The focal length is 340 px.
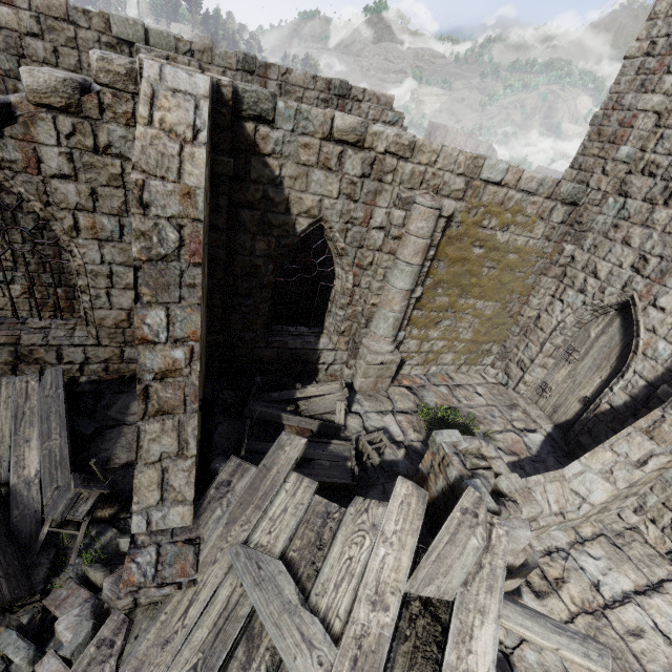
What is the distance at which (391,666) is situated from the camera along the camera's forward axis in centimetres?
339

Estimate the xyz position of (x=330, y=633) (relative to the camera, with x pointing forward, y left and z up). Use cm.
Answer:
(361, 6, -320)

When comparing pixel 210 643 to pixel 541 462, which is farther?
pixel 541 462

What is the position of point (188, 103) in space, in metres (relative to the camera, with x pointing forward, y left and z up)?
(4.01, 1.76, 2.77)

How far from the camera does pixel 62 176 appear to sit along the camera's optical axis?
212 inches

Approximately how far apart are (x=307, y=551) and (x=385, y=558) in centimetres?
98

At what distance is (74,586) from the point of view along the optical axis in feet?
14.6

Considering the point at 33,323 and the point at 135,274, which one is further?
the point at 33,323

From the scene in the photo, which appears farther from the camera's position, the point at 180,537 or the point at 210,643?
the point at 180,537

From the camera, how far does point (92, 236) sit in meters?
5.97

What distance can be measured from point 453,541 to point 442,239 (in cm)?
630

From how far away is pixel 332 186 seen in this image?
6.62 meters

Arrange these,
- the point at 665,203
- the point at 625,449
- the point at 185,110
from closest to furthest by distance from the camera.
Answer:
1. the point at 185,110
2. the point at 625,449
3. the point at 665,203

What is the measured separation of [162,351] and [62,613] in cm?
343

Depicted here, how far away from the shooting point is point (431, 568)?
3.89 meters

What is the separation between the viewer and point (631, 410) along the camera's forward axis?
25.5ft

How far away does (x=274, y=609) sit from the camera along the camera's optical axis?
372cm

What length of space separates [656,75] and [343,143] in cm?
714

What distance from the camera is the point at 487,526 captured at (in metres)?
4.22

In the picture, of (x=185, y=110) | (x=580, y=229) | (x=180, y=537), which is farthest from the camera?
(x=580, y=229)

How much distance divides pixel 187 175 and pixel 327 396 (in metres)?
5.69

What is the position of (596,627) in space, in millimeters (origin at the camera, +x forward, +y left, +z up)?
(5574, -4329, -4834)

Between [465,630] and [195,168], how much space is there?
5.85m
